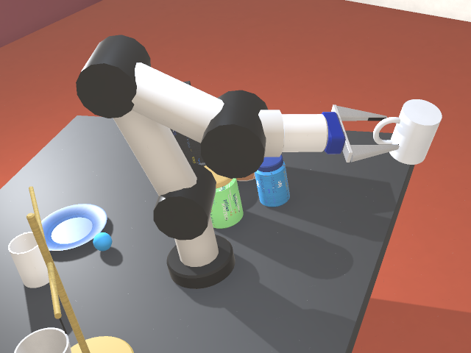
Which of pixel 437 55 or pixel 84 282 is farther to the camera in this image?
pixel 437 55

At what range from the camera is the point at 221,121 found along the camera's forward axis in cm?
112.7

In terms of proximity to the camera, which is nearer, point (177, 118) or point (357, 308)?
point (177, 118)

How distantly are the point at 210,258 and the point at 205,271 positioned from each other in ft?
0.096

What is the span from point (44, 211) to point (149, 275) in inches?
15.65

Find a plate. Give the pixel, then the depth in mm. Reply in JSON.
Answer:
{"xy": [73, 226], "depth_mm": 1650}

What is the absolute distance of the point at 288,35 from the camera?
3.918 meters

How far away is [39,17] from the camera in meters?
4.624

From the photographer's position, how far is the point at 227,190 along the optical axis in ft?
4.923

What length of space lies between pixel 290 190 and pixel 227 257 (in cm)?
28.1

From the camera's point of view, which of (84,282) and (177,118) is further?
(84,282)

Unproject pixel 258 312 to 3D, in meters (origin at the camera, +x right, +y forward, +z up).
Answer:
(0.042, 1.332, -0.248)

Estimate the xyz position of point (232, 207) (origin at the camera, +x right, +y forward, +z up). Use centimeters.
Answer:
(-0.7, 152.8, -6.5)

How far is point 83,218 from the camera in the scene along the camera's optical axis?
167.0 cm

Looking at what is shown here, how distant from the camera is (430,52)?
3476mm

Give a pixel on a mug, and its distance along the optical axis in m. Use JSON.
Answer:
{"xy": [411, 131], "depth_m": 1.202}

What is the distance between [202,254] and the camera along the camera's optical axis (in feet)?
4.583

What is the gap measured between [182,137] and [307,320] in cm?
60.2

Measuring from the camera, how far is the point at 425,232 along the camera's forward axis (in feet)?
7.917
